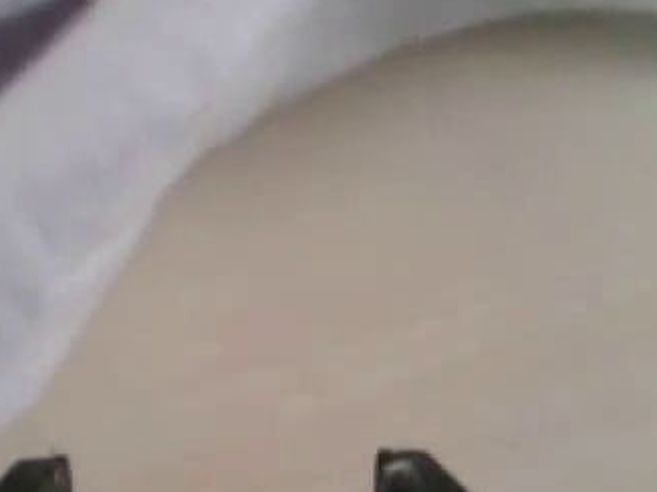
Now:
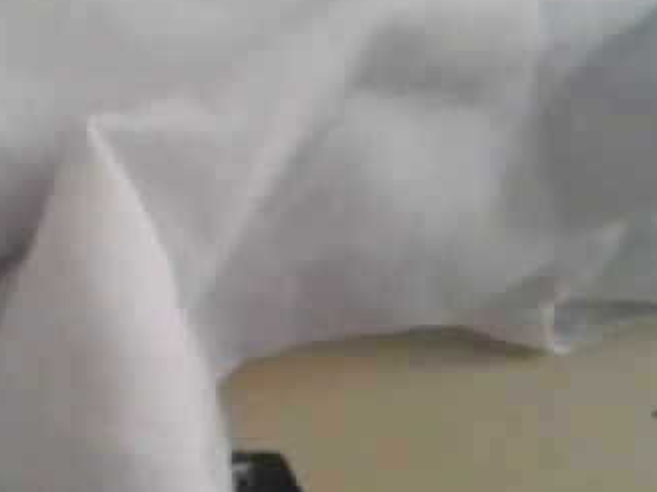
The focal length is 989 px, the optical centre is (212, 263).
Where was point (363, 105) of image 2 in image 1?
out of view
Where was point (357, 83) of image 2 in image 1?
out of view
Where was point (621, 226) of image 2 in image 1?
out of view
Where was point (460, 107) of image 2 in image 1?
out of view
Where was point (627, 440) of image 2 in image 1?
out of view
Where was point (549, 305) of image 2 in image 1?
out of view
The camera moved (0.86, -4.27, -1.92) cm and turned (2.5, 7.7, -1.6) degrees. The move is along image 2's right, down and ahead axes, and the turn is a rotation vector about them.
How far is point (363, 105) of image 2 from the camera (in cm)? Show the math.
Same point in image 1: out of view, so can't triangulate
Depth ~ 17.1 cm
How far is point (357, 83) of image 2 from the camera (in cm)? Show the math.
Same point in image 1: out of view, so can't triangulate
Depth ~ 16.8 cm
